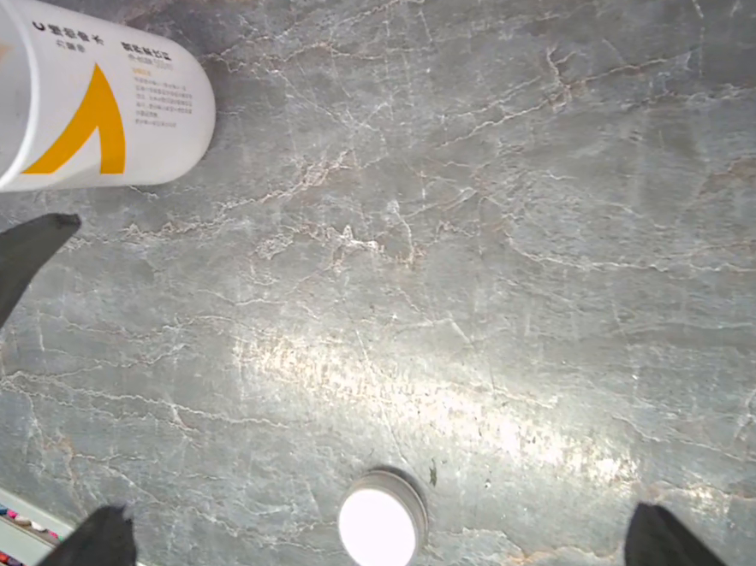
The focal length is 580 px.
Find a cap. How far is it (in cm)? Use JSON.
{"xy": [380, 526], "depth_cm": 25.7}
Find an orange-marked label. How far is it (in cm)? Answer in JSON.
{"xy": [72, 110], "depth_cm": 20.0}
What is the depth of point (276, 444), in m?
0.287
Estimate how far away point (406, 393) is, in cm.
26.0
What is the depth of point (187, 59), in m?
0.268
